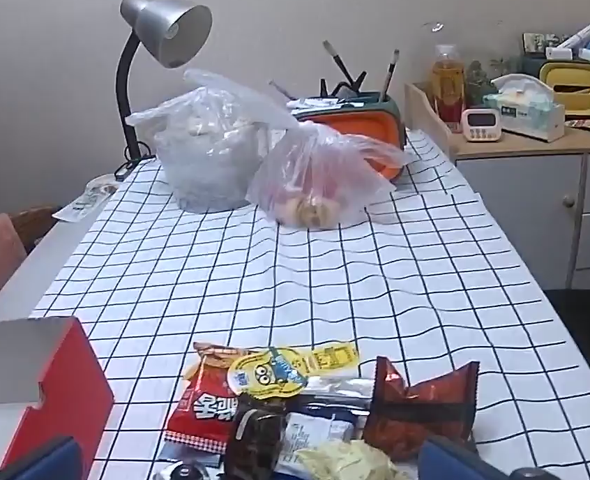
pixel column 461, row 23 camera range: 111.5 centimetres.
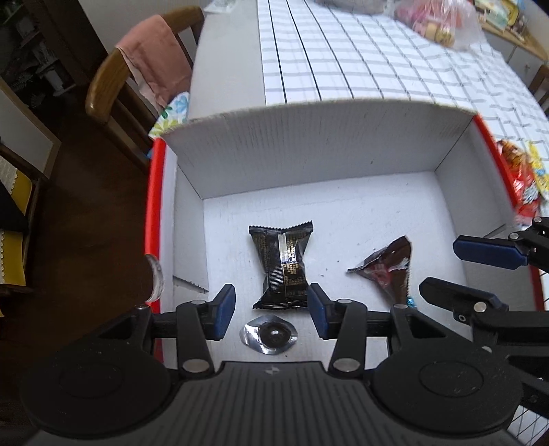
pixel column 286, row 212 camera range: 25.4 centimetres.
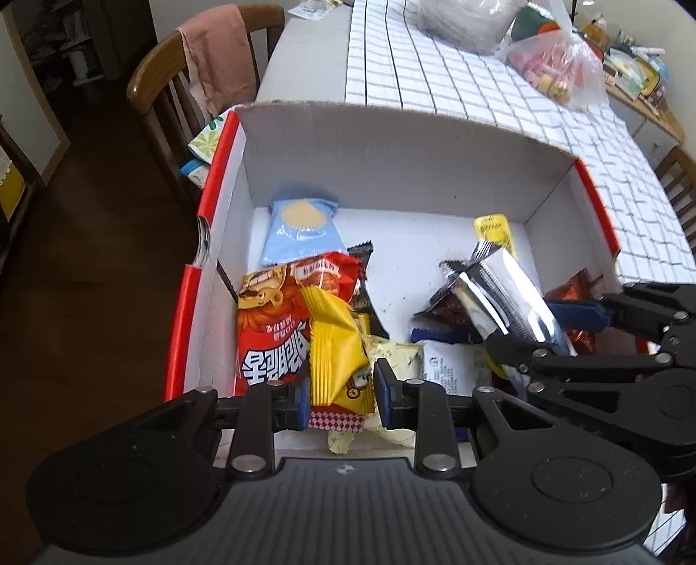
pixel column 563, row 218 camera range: 23.4 centimetres.
